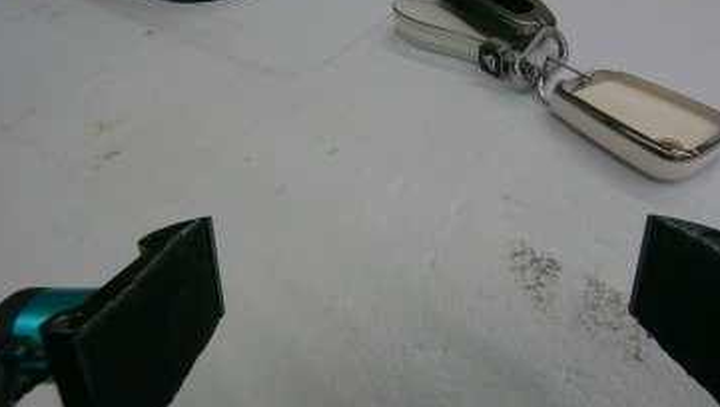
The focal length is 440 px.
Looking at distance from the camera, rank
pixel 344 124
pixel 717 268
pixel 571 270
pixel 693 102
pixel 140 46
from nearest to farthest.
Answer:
pixel 717 268
pixel 571 270
pixel 693 102
pixel 344 124
pixel 140 46

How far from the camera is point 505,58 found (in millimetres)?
218

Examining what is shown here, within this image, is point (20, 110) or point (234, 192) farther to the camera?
point (20, 110)

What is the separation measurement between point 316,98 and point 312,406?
16.3 cm

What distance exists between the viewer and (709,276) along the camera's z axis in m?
0.07

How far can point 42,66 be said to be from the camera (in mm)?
334

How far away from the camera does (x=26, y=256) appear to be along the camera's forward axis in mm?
202

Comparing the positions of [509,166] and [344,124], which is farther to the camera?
[344,124]

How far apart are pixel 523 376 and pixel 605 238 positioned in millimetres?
62

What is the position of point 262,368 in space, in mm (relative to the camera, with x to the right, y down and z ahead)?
(-33, 55, 146)

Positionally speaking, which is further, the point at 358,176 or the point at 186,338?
the point at 358,176

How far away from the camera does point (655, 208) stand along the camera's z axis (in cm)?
15.7

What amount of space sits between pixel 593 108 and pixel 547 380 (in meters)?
0.12

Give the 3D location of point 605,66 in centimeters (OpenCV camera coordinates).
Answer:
(12.7, -7.0, 21.9)

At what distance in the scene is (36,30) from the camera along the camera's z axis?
38.4 centimetres

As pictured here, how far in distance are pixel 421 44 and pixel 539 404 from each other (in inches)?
8.01

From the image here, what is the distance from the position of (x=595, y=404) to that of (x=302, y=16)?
0.956 feet

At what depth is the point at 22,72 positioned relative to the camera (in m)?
0.33

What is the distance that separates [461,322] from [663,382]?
0.06 metres

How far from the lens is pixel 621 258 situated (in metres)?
0.15

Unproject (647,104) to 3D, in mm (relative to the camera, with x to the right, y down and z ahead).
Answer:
(126, -43, 185)

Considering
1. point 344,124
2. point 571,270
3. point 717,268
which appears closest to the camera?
point 717,268

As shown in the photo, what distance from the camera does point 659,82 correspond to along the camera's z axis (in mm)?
203
